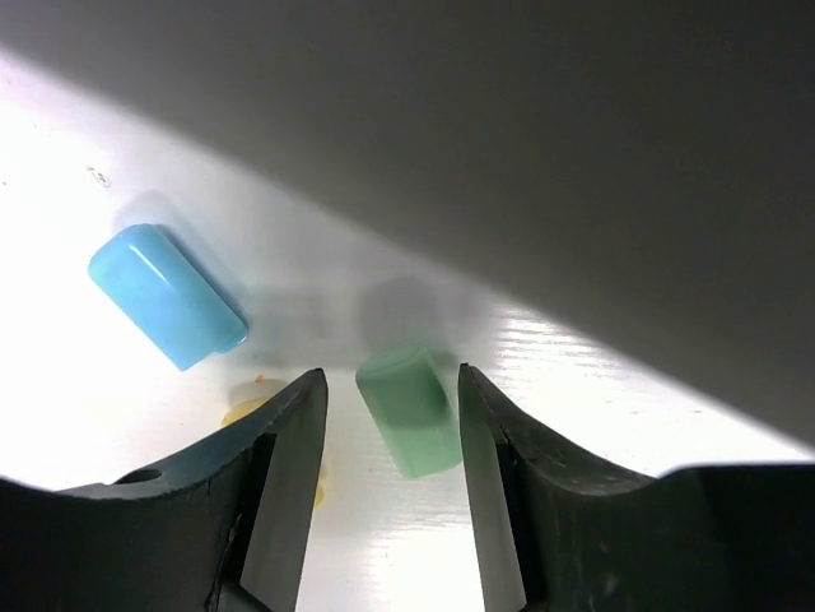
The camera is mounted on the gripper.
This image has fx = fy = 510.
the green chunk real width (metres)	0.023
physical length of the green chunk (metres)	0.040
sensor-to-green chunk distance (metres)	0.147
